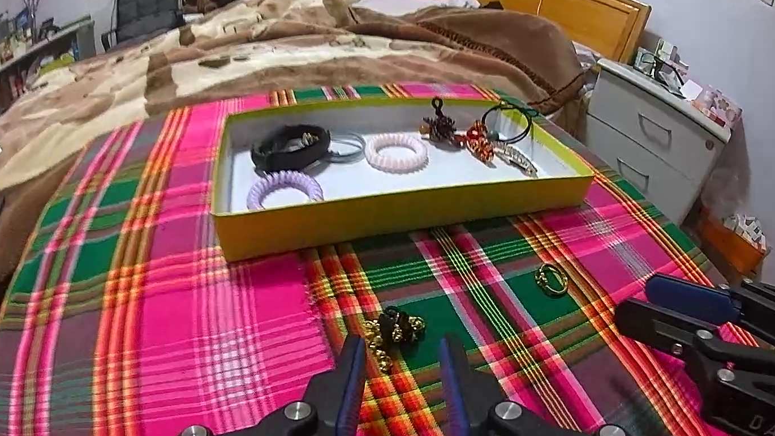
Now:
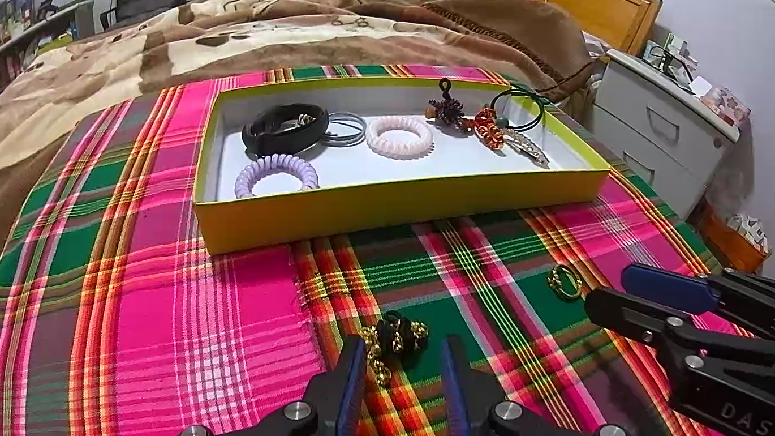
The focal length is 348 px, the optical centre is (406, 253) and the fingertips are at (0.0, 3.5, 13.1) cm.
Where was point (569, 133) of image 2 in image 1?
[556, 143]
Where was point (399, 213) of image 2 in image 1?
[397, 221]
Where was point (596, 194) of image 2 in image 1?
[583, 199]
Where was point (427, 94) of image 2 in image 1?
[421, 112]
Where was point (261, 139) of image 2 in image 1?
[269, 157]
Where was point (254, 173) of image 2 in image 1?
[264, 188]
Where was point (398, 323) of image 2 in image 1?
[397, 316]
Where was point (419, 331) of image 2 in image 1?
[417, 324]
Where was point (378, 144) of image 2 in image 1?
[377, 160]
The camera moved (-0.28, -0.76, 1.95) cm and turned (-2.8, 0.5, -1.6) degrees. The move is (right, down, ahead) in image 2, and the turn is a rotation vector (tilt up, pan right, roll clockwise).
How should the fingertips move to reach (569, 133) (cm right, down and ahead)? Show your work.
Same point in image 1: (556, 143)
Lens distortion: too large to triangulate
Depth ≈ 26.7 cm
Right of the camera ≈ 14.2 cm
Down from the camera ≈ -10.5 cm
From the fingertips = (right, down, depth) - fingertips = (14.2, -10.5, 26.7) - (0.0, 3.5, 13.1) = (14.2, -14.0, 13.6) cm
If I closed now, would that point be between the fingertips? no
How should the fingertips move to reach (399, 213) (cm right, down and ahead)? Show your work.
Same point in image 1: (397, 221)
Lens distortion: too large to triangulate
Depth ≈ 18.8 cm
Right of the camera = (x - centre x) · depth / focal length = (399 - 406) · 18.8 / 348 = -0.4 cm
Down from the camera = (y - centre y) · depth / focal length = (213 - 253) · 18.8 / 348 = -2.2 cm
From the fingertips = (right, down, depth) - fingertips = (-0.4, -2.2, 18.8) - (0.0, 3.5, 13.1) = (-0.4, -5.7, 5.7) cm
If I closed now, would that point be between the fingertips? no
